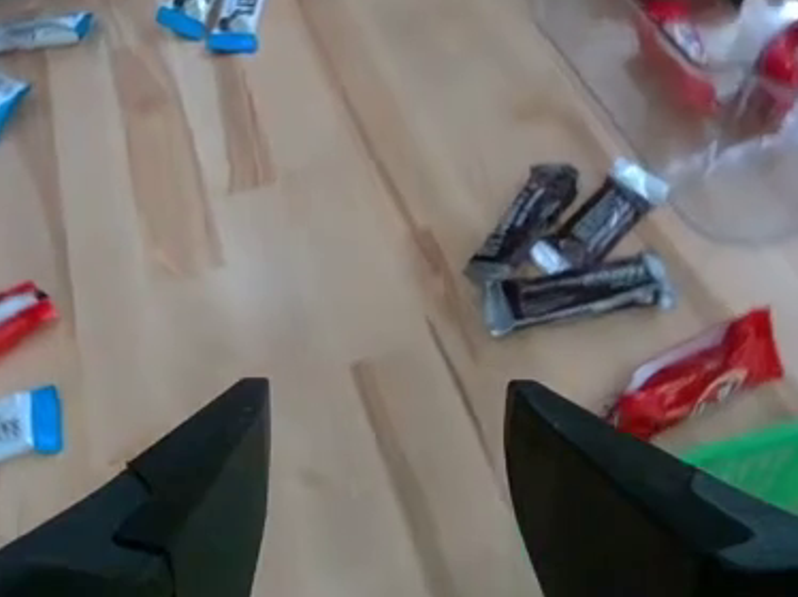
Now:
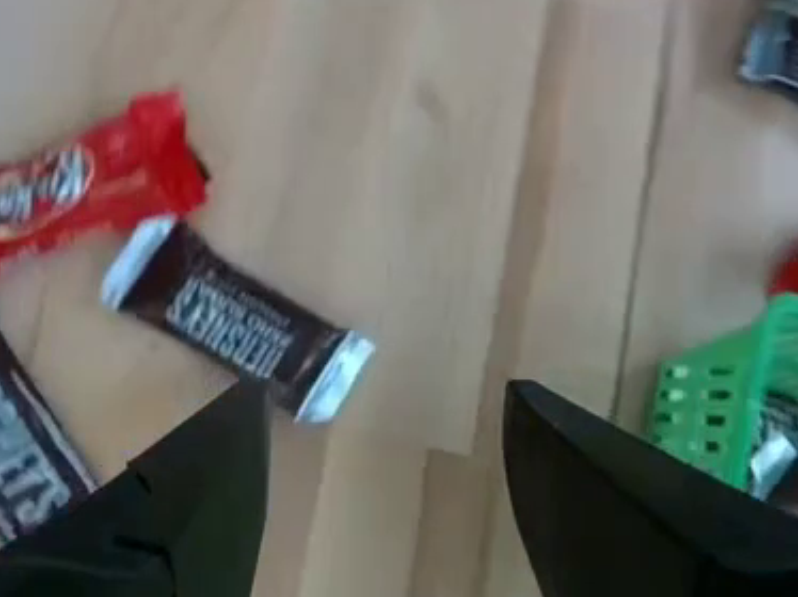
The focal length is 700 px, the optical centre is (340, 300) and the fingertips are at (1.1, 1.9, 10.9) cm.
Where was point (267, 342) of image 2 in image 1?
out of view
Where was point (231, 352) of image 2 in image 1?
out of view
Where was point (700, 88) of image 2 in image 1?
[477, 357]
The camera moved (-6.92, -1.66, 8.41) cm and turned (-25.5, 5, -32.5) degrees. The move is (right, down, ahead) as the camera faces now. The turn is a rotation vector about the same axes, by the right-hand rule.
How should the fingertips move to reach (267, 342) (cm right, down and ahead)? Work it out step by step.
Same point in image 1: out of view, so can't triangulate
Depth ≈ 19.7 cm
Right of the camera = (x − centre x) × depth / focal length = (267 − 340) × 19.7 / 700 = -2.1 cm
Down from the camera = (y − centre y) × depth / focal length = (342 − 300) × 19.7 / 700 = 1.2 cm
Offset = (right, down, depth) − fingertips = (-2.1, 1.2, 19.7) − (1.1, 1.9, 10.9) = (-3.2, -0.7, 8.8) cm
Between the fingers? no
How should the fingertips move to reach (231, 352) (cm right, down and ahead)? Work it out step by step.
Same point in image 1: out of view, so can't triangulate
Depth ≈ 19.5 cm
Right of the camera = (x − centre x) × depth / focal length = (231 − 340) × 19.5 / 700 = -3.0 cm
Down from the camera = (y − centre y) × depth / focal length = (352 − 300) × 19.5 / 700 = 1.4 cm
Offset = (right, down, depth) − fingertips = (-3.0, 1.4, 19.5) − (1.1, 1.9, 10.9) = (-4.1, -0.5, 8.6) cm
Between the fingers? no
